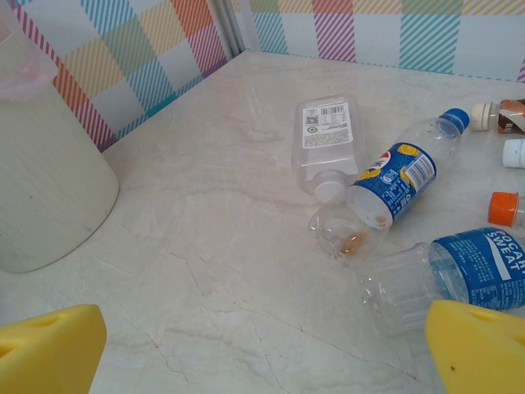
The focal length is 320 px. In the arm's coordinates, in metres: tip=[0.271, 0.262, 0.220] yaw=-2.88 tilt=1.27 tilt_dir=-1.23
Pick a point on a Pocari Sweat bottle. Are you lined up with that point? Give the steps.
Pocari Sweat bottle: at (460, 270)
Where the gripper would land, going straight down: below the picture
Error right in the picture ≈ 0.111 m
Error up in the picture ≈ 0.087 m
Picture right, in the arm's axes = (cos(yaw), sin(yaw)) = (cos(-2.88), sin(-2.88)) = (-0.966, -0.259)
Picture up, in the arm's axes = (-sin(yaw), cos(yaw)) = (0.259, -0.966)
Move = error right * picture right + error up * picture up = 0.111 * (-0.966, -0.259) + 0.087 * (0.259, -0.966) = (-0.085, -0.113) m
Goal = tip + move = (0.271, 0.262) + (-0.085, -0.113) = (0.186, 0.149) m
Distance to move = sqrt((-0.085)^2 + (-0.113)^2) = 0.141 m
Lined up (within 0.02 m)? 0.141 >= 0.02, so no
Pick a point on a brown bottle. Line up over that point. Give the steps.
Brown bottle: at (509, 115)
Where the gripper would land, going straight down: below the picture
Error right in the picture ≈ 0.247 m
Error up in the picture ≈ 0.282 m
Picture right, in the arm's axes = (cos(yaw), sin(yaw)) = (cos(-2.88), sin(-2.88)) = (-0.966, -0.259)
Picture up, in the arm's axes = (-sin(yaw), cos(yaw)) = (0.259, -0.966)
Move = error right * picture right + error up * picture up = 0.247 * (-0.966, -0.259) + 0.282 * (0.259, -0.966) = (-0.166, -0.336) m
Goal = tip + move = (0.271, 0.262) + (-0.166, -0.336) = (0.105, -0.074) m
Distance to move = sqrt((-0.166)^2 + (-0.336)^2) = 0.375 m
Lined up before the move (within 0.02 m)? 0.375 >= 0.02, so no
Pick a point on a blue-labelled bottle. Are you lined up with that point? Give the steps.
Blue-labelled bottle: at (394, 176)
Where the gripper would land, going straight down: below the picture
Error right in the picture ≈ 0.097 m
Error up in the picture ≈ 0.196 m
Picture right, in the arm's axes = (cos(yaw), sin(yaw)) = (cos(-2.88), sin(-2.88)) = (-0.966, -0.259)
Picture up, in the arm's axes = (-sin(yaw), cos(yaw)) = (0.259, -0.966)
Move = error right * picture right + error up * picture up = 0.097 * (-0.966, -0.259) + 0.196 * (0.259, -0.966) = (-0.043, -0.214) m
Goal = tip + move = (0.271, 0.262) + (-0.043, -0.214) = (0.228, 0.048) m
Distance to move = sqrt((-0.043)^2 + (-0.214)^2) = 0.218 m
Lined up (within 0.02 m)? 0.218 >= 0.02, so no
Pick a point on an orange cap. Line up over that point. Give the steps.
Orange cap: at (502, 208)
Where the gripper would land, going straight down: below the picture
Error right in the picture ≈ 0.178 m
Error up in the picture ≈ 0.153 m
Picture right, in the arm's axes = (cos(yaw), sin(yaw)) = (cos(-2.88), sin(-2.88)) = (-0.966, -0.259)
Picture up, in the arm's axes = (-sin(yaw), cos(yaw)) = (0.259, -0.966)
Move = error right * picture right + error up * picture up = 0.178 * (-0.966, -0.259) + 0.153 * (0.259, -0.966) = (-0.132, -0.194) m
Goal = tip + move = (0.271, 0.262) + (-0.132, -0.194) = (0.139, 0.068) m
Distance to move = sqrt((-0.132)^2 + (-0.194)^2) = 0.235 m
Lined up before the move (within 0.02 m)? 0.235 >= 0.02, so no
